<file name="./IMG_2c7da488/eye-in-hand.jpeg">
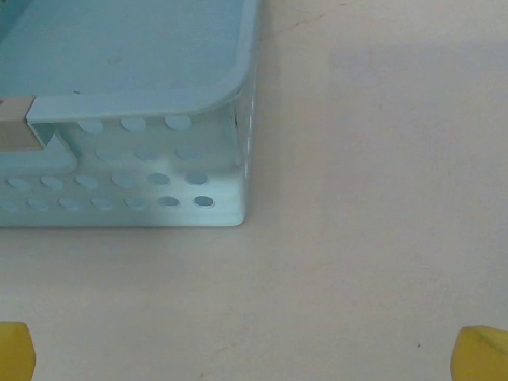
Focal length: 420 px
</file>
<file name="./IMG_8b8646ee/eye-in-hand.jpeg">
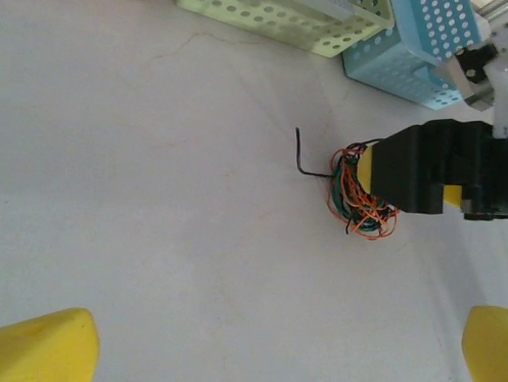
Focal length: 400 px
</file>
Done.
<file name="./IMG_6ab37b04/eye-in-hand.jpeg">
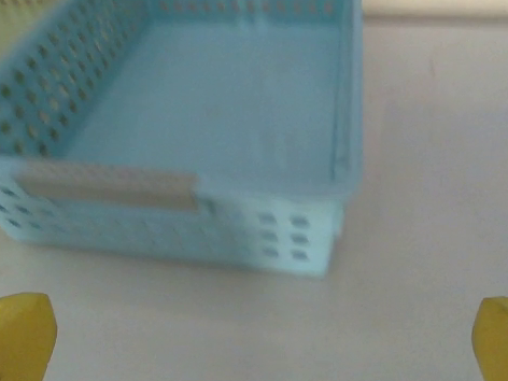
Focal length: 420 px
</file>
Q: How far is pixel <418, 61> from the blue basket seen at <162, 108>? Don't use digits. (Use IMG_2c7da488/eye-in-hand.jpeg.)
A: Nineteen centimetres.
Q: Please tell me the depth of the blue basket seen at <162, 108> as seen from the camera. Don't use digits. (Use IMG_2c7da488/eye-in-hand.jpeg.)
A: Twelve centimetres.
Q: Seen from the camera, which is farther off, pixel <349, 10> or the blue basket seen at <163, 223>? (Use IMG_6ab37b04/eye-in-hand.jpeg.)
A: Pixel <349, 10>.
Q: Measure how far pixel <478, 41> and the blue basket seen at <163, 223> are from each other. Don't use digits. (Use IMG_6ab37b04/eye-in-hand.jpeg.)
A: Thirty-three centimetres.
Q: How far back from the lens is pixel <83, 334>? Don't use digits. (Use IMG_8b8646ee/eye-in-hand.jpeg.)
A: Nine centimetres.
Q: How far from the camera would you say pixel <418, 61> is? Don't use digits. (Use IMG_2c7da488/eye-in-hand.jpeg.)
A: Twenty-five centimetres.
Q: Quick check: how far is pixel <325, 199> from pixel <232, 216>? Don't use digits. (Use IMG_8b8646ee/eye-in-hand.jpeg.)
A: Eleven centimetres.
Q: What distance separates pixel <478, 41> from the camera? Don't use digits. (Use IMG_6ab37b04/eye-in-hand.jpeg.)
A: Thirty-seven centimetres.
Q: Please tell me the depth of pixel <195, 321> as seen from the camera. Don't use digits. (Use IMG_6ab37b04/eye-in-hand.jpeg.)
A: Twenty-two centimetres.
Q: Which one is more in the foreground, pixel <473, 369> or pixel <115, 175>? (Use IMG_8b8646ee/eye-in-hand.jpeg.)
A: Pixel <473, 369>.
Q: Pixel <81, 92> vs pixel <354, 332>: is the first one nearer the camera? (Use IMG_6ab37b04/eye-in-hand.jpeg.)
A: No.
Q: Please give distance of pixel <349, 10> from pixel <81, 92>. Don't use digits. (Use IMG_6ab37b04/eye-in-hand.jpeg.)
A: Twenty-one centimetres.
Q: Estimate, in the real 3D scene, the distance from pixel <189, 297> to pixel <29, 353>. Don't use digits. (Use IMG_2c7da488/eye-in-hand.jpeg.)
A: Eight centimetres.
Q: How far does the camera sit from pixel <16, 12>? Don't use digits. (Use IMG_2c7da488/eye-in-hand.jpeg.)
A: Thirty-two centimetres.
